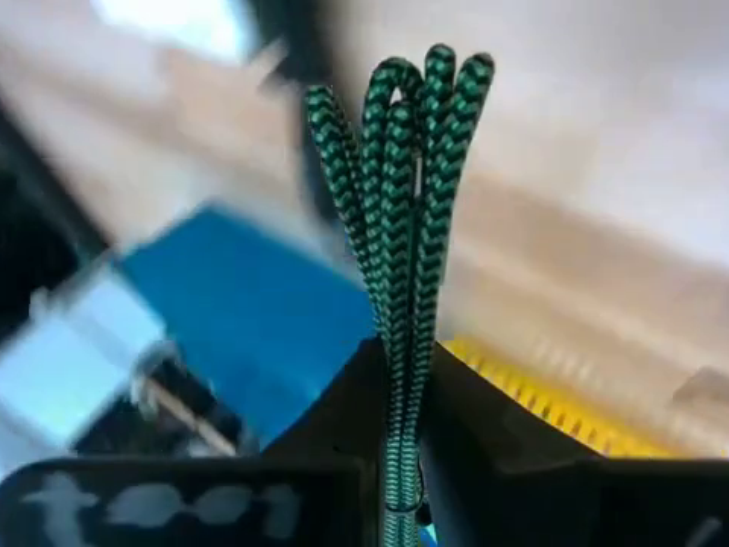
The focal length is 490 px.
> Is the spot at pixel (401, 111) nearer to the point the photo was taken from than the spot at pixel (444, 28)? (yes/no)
Yes.
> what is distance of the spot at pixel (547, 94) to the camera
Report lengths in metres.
0.127 meters.
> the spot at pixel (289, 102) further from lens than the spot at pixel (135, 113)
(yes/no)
No.
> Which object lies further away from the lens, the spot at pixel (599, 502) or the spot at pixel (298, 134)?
The spot at pixel (298, 134).
